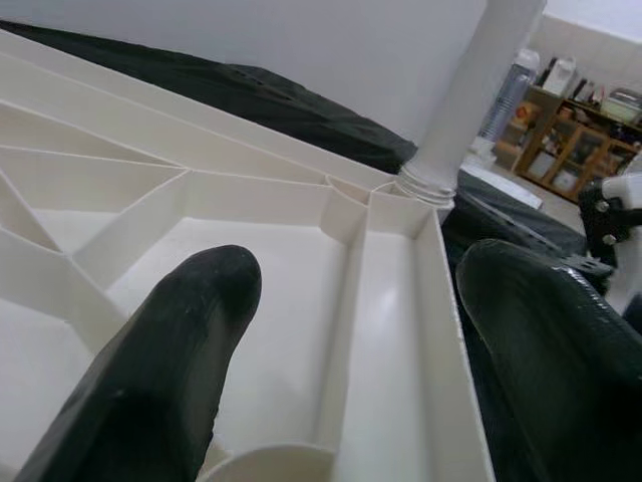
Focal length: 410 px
pixel [198, 254] camera range - 8.9 cm
more distant: pixel [497, 24] or pixel [521, 400] - pixel [497, 24]
distance from camera to pixel [62, 330] - 13.8 cm
straight-line distance pixel [205, 228] to pixel [162, 167] - 3.9 cm
pixel [205, 228] depth estimate - 21.3 cm
deeper of pixel [162, 167] and pixel [407, 246] - pixel [407, 246]
